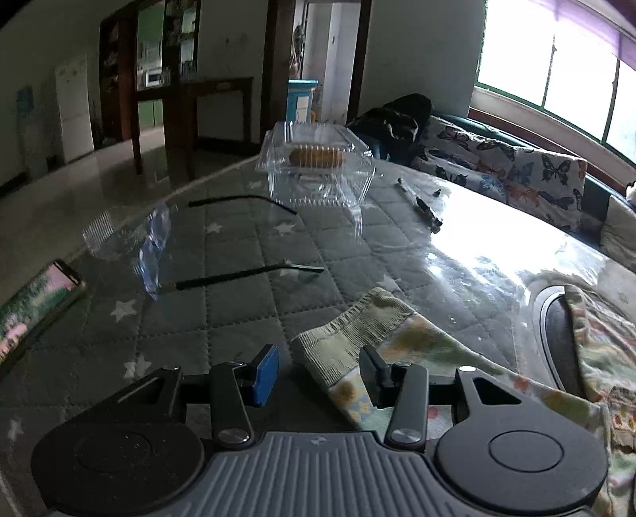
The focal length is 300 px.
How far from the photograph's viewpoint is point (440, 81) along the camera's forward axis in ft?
5.072

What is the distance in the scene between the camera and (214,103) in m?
2.320

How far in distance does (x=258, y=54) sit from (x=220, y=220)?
2.479 meters

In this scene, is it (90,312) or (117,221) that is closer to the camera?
(90,312)

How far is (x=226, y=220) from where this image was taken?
0.314 m

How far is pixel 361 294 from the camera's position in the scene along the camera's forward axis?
9.63 inches

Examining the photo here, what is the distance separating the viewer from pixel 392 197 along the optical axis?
408mm

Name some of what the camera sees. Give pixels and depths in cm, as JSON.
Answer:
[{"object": "sleeve cuff", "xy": [350, 334], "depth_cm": 20.1}]

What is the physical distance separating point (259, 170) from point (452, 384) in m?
0.303

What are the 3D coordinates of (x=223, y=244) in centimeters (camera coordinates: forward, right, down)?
(28.0, -9.5, -3.5)

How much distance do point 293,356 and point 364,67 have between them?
2.210 meters

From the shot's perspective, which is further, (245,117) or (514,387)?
(245,117)

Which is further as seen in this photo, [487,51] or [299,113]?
[299,113]

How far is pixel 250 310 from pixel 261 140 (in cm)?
259.8

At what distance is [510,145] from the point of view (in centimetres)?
142.8

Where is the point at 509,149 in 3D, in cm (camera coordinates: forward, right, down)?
(140.7, 115.3, -79.8)

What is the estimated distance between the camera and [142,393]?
74mm

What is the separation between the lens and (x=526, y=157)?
137.4 cm
